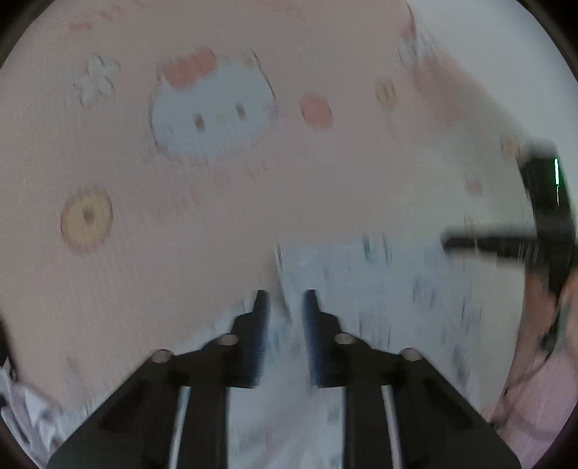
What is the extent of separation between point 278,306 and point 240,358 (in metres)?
0.110

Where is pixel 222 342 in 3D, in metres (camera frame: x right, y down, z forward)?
(-0.025, 0.040, 0.079)

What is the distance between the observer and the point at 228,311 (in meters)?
0.170

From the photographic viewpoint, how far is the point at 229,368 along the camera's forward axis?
0.070 metres

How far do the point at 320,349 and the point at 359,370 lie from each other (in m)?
0.019

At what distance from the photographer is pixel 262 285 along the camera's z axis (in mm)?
190

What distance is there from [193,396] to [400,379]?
0.227ft

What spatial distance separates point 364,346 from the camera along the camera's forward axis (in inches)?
2.98

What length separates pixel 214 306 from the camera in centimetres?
17.0

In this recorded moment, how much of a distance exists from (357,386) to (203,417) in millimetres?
47

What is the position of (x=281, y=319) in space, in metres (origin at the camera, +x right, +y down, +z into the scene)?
(-0.004, 0.066, 0.178)

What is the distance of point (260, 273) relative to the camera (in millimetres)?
195

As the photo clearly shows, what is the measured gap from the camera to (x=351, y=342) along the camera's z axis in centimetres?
7.8

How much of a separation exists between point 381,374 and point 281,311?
0.416 ft

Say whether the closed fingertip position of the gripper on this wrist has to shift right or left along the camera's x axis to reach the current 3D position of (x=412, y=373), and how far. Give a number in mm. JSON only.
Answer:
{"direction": "right", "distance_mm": 45}

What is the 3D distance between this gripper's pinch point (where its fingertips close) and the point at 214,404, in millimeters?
85

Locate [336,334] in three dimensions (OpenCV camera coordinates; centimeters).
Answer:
(2.1, 3.9, 8.4)

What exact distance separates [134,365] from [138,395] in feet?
0.394

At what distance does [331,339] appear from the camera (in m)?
0.082

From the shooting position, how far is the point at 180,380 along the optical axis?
0.201 ft
